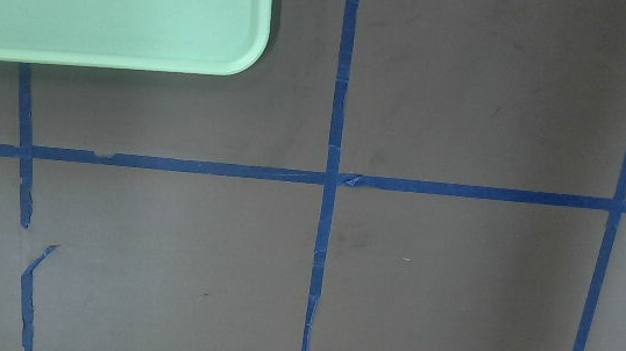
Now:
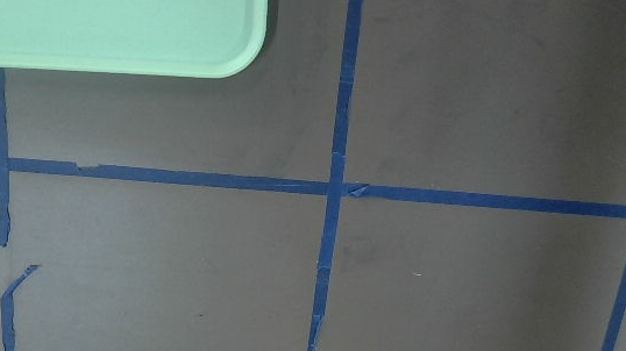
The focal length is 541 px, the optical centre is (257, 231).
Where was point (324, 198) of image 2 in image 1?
[321, 187]
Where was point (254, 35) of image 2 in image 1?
[259, 37]
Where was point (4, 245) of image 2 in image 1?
[25, 227]
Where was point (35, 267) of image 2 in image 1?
[54, 248]
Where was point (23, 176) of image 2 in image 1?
[45, 162]
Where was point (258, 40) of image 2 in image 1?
[263, 41]
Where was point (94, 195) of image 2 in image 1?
[110, 182]
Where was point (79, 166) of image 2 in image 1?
[97, 155]
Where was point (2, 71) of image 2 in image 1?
[28, 66]
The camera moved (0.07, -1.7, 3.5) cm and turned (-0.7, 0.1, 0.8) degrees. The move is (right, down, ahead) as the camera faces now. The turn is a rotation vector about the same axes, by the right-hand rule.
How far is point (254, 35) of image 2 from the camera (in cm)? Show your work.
Same point in image 1: (259, 37)
Lens distortion: small
Without the rotation = (259, 37) rotated by (0.7, -0.1, -0.8) degrees = (255, 30)
Parallax in y = 30 - 35 = -5 px, too small to triangulate
Estimated depth: about 36.1 cm
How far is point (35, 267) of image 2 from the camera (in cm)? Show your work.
Same point in image 1: (54, 248)
Lens distortion: small
Without the rotation = (54, 248) rotated by (0.7, -0.1, -0.8) degrees = (53, 244)
Parallax in y = 244 - 267 = -23 px
Pixels from centre = 244 - 231 = 13 px
Depth = (focal length * move down - pixels from centre * move ahead) / parallax = (541 * (-1.7) - 13 * 3.5) / (-23) = (-919.7 - 45.5) / (-23) = -965.2 / (-23) = 42.0 cm
